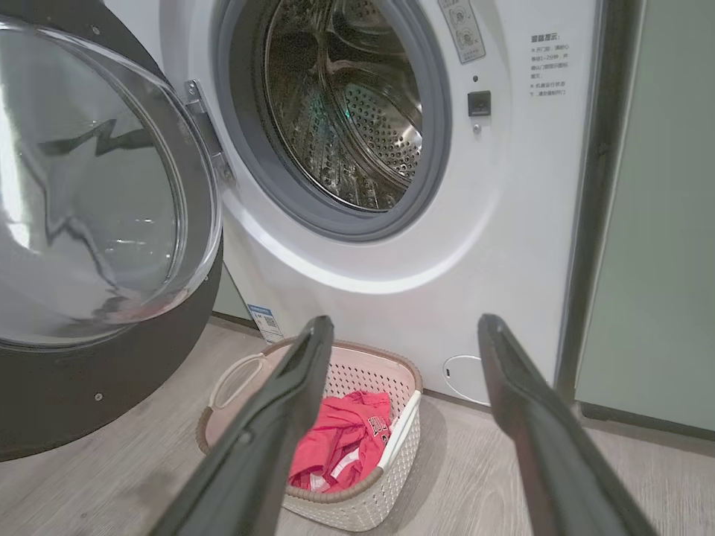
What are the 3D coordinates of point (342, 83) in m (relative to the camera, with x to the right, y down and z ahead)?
(-0.025, -0.358, 0.747)

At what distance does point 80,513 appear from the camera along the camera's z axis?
0.641m

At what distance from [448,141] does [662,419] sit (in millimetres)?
488

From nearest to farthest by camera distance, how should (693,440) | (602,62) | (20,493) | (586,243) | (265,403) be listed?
(265,403) < (602,62) < (586,243) < (693,440) < (20,493)

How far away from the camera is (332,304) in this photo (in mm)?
651

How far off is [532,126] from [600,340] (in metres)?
0.283

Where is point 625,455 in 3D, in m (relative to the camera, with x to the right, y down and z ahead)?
(0.414, 0.290, 0.487)

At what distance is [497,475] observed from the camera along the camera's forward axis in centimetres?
51.4

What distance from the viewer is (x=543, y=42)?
0.301m

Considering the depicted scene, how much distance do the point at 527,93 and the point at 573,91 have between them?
39 millimetres

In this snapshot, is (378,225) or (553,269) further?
(378,225)

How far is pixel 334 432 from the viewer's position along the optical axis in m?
0.529

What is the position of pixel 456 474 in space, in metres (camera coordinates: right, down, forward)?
(0.155, 0.325, 0.532)

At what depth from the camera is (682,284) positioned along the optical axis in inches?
13.45

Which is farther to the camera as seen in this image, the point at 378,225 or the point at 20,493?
the point at 20,493

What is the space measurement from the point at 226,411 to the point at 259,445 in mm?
580

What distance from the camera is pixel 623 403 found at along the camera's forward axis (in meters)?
0.453

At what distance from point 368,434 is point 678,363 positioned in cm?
42.8

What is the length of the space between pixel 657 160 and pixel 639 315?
0.181 meters

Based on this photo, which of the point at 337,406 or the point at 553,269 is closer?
the point at 553,269

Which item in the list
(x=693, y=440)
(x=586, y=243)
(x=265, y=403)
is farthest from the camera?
(x=693, y=440)

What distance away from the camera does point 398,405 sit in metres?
0.611

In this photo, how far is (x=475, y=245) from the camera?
0.435 meters
